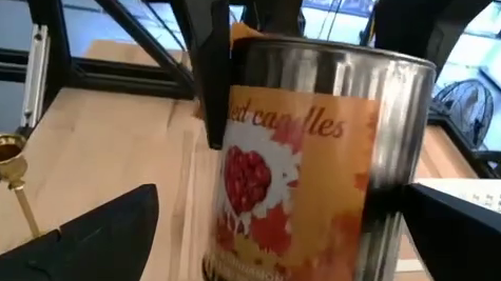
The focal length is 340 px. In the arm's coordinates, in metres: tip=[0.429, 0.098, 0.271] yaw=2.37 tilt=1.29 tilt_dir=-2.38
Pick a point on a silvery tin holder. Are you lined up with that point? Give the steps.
Silvery tin holder: pixel (312, 168)
Where the gripper would land if lowered straight down: (288, 195)
Offset right in the picture ≈ 0.004 m
Offset up in the picture ≈ -0.001 m
Picture right, in the arm's axes = (cos(yaw), sin(yaw)) = (cos(2.37), sin(2.37)) = (-0.717, 0.697)
Picture up, in the arm's axes = (-sin(yaw), cos(yaw)) = (-0.697, -0.717)
Move = offset right * picture right + offset up * picture up = 0.004 * (-0.717, 0.697) + (-0.001) * (-0.697, -0.717) = (-0.002, 0.004) m
Goal = tip + move = (0.429, 0.098) + (-0.002, 0.004) = (0.427, 0.102) m
Length of the move = sqrt((-0.002)^2 + 0.004^2) = 0.004 m
Lined up (within 0.02 m)? 0.004 < 0.02, so yes
